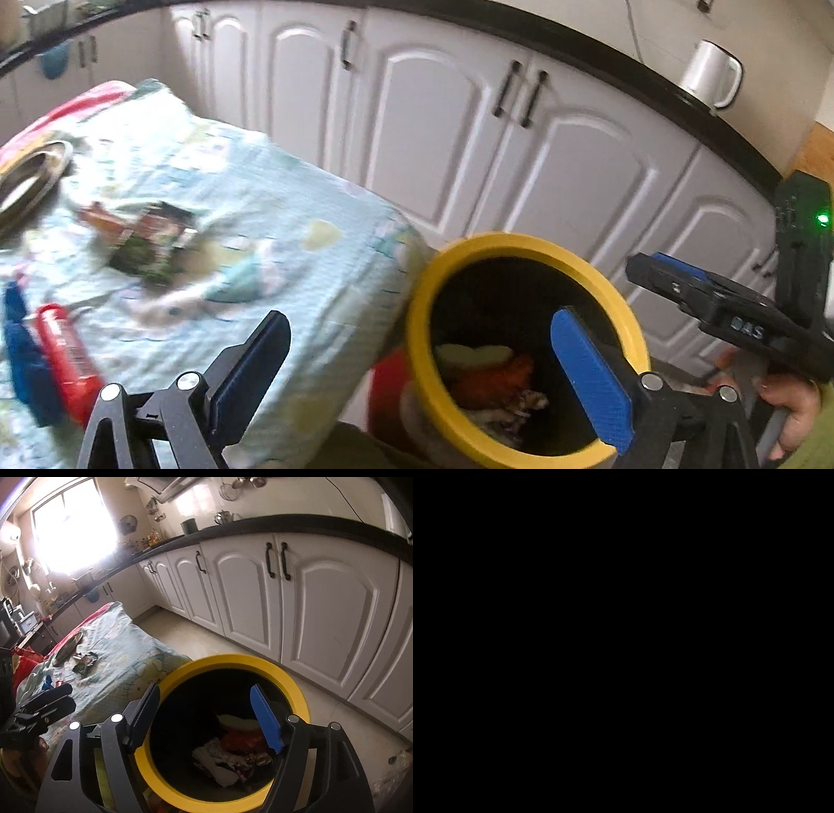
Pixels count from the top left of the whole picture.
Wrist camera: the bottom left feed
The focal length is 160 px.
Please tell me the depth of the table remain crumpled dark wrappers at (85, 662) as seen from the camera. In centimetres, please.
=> I'd estimate 32 cm.
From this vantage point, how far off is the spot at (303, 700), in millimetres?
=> Estimated at 182 mm.
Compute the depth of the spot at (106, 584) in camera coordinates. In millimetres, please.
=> 1387 mm, roughly.
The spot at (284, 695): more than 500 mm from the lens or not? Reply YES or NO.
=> NO
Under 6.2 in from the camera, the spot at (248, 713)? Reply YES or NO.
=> NO
